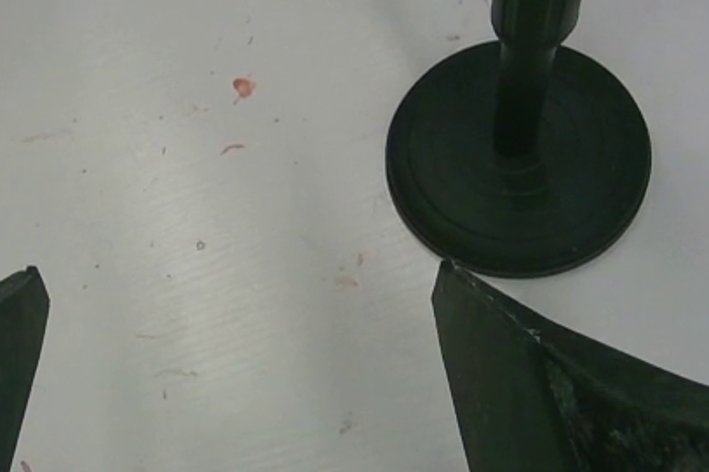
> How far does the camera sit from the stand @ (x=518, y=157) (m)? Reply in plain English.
In this image, the depth of the stand @ (x=518, y=157) is roughly 0.287 meters.
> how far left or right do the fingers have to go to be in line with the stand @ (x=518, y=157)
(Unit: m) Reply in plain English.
Compared with the fingertips, the stand @ (x=518, y=157) sits off to the side by 0.113 meters to the right.
